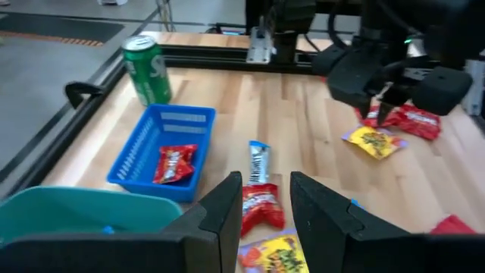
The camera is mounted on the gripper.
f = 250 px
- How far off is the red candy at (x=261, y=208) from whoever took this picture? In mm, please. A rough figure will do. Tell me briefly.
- Around 315mm.
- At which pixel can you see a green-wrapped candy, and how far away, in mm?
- I can't see the green-wrapped candy here.
